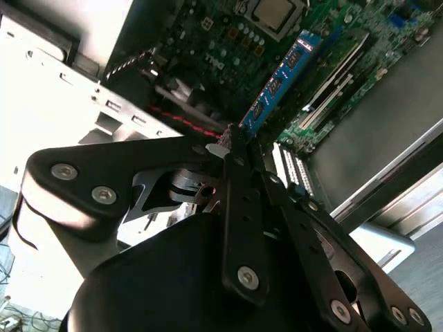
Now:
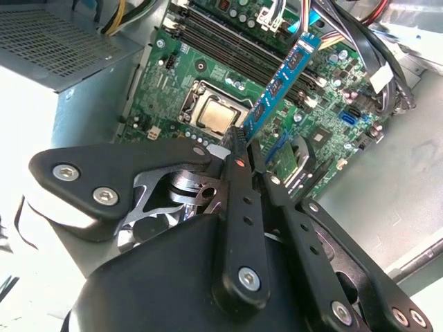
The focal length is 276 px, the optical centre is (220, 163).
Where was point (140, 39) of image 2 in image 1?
out of view
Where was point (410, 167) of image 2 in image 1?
out of view
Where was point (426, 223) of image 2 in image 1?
out of view
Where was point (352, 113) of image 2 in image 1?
[402, 14]
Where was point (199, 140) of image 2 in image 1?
[251, 34]
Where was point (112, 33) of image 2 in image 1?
out of view
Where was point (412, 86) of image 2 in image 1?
out of view
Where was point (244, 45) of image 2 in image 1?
out of view
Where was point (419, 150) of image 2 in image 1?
out of view
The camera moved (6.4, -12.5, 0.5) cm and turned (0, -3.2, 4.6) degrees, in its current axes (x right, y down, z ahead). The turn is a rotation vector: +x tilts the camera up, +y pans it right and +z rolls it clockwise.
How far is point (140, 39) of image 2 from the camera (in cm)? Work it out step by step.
In image 1: out of view, so can't triangulate
Depth ≈ 27.3 cm
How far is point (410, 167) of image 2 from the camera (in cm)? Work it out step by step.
In image 1: out of view, so can't triangulate
Depth ≈ 23.7 cm
